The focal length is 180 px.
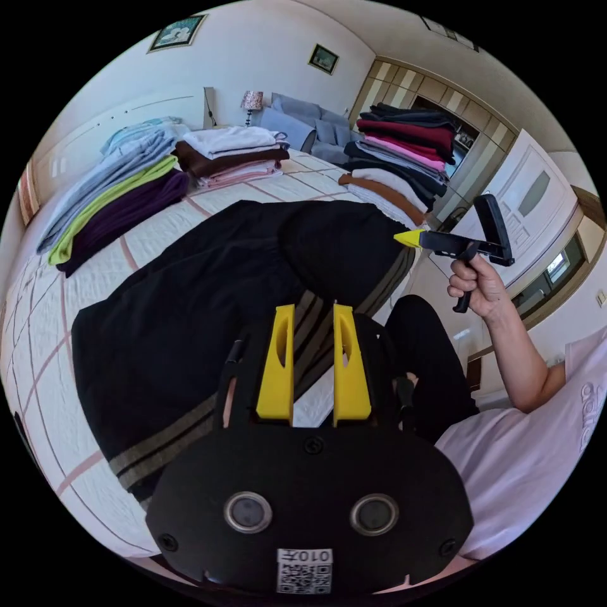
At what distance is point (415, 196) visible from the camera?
619 mm

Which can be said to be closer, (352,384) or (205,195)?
(352,384)

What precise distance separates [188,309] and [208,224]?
22.2 centimetres

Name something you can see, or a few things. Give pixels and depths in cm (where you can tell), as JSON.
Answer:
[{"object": "quilted bed", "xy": [38, 355]}, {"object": "light shirt", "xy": [524, 456]}, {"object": "black long pants", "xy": [208, 296], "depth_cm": 27.4}]

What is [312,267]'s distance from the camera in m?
0.370

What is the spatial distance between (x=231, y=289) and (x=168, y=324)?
0.123 m

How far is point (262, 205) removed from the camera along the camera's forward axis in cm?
43.1

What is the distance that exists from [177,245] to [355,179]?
0.863 meters

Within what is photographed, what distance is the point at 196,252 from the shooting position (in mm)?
304

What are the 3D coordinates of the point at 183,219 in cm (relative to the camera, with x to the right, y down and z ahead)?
(-35.6, -25.7, 40.0)

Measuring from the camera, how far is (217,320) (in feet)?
0.851

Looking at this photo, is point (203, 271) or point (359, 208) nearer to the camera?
point (203, 271)

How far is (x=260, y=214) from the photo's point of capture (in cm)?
41.0

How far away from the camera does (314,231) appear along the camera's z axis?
0.425m

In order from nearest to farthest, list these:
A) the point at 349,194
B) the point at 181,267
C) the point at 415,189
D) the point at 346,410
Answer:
the point at 346,410
the point at 181,267
the point at 415,189
the point at 349,194

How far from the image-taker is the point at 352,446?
4.6cm

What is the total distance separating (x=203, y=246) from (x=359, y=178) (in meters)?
0.825

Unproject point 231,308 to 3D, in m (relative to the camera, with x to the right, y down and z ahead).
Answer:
(-0.123, -0.001, 0.275)
